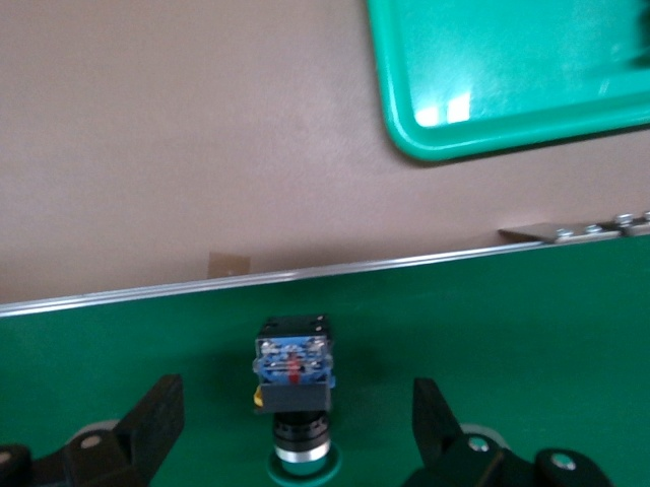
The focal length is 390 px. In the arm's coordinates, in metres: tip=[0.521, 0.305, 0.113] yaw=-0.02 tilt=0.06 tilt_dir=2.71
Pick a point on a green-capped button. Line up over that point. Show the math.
Green-capped button: at (295, 391)
Where the gripper would land: (302, 383)
Gap right in the picture ≈ -0.004 m
Gap up in the picture ≈ -0.003 m
Picture right, in the arm's axes = (cos(yaw), sin(yaw)) = (cos(-0.02), sin(-0.02)) = (1.000, -0.020)
Picture up, in the arm's axes = (-sin(yaw), cos(yaw)) = (0.020, 1.000)
Move = gap right × picture right + gap up × picture up = -0.004 × (1.000, -0.020) + (-0.003) × (0.020, 1.000) = (-0.004, -0.003) m
New position = tip + move = (0.521, 0.305) + (-0.004, -0.003) = (0.517, 0.302) m
Distance to move = √((-0.004)² + (-0.003)²) = 0.005 m
Lined up already (within 0.02 m)? 0.005 < 0.02, so yes
